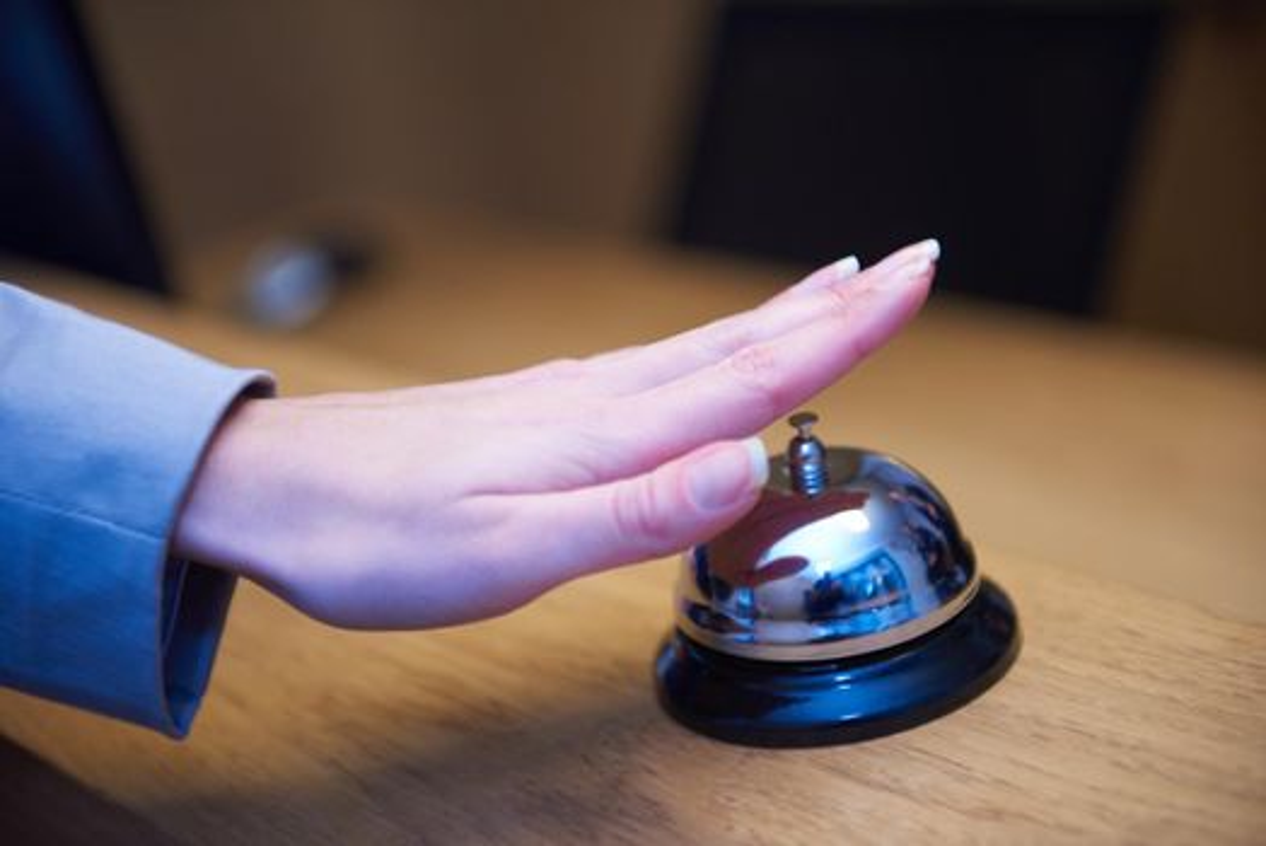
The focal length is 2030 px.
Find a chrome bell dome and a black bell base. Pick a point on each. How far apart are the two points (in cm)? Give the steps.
Chrome bell dome: at (829, 561), depth ~ 47.1 cm
Black bell base: at (839, 682), depth ~ 47.1 cm
Difference across the image ~ 2.8 cm
Depth difference = 47.1 - 47.1 = 0.0 cm
Total distance = sqrt(difference across the image**2 + depth difference**2) = sqrt(2.8**2 + 0.0**2) = 2.8 cm
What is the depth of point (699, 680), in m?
0.49
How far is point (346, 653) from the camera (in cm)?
55.9
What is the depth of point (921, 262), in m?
0.49
